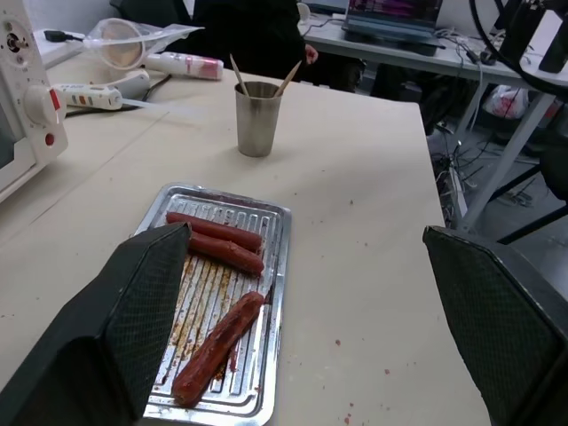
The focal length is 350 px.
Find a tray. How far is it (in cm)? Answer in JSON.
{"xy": [240, 395], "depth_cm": 21.8}
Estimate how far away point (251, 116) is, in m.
0.42
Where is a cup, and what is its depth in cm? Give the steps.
Pixel: (257, 111)
Opposite edges: (257, 82), (257, 156)
Apparent span = 156 - 82 = 74 px
Real span: about 9.7 cm
Distance = focal length * real span / apparent span = 350 * 9.7 / 74 = 45.9 cm
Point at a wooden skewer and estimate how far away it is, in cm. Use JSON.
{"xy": [279, 92], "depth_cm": 42.5}
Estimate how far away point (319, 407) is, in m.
0.22
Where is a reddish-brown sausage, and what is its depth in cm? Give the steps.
Pixel: (190, 383)
Opposite edges: (177, 402), (255, 292)
Apparent span = sqrt((255 - 177)^2 + (402 - 292)^2) = 135 px
Real span: about 9.0 cm
Distance = focal length * real span / apparent span = 350 * 9.0 / 135 = 23.3 cm
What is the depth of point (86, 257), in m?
0.30
